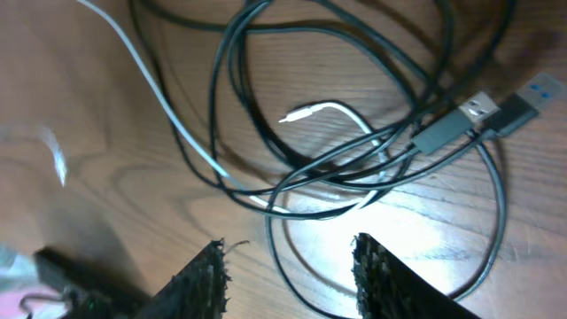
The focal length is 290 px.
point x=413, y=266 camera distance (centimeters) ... 20.1
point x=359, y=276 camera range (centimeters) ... 7.3
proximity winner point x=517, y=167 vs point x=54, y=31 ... point x=517, y=167
